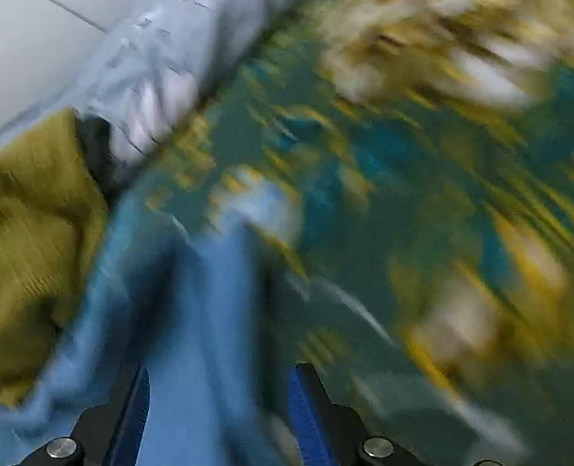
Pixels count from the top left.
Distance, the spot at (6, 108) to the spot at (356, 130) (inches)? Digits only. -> 69.9
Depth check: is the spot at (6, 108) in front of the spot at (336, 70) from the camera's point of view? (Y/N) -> N.
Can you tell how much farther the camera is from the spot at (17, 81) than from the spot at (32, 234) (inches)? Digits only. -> 37.5
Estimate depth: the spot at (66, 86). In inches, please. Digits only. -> 45.7
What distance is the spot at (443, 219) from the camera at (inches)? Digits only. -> 5.6
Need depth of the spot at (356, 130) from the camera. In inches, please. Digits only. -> 7.7
